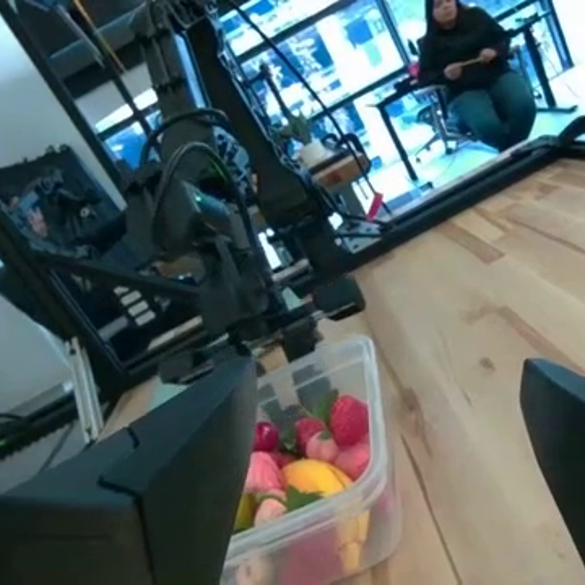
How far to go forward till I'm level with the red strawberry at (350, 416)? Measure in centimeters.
I'd say 21.2 cm.
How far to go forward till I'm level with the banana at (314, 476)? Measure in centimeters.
I'd say 16.6 cm.
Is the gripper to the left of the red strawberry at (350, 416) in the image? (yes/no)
no
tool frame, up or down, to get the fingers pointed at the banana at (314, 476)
The gripper should go down.
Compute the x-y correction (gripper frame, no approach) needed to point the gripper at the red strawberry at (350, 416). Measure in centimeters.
You'd move 1.3 cm left and 15.0 cm down.
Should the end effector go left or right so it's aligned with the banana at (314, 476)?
Looks like left.
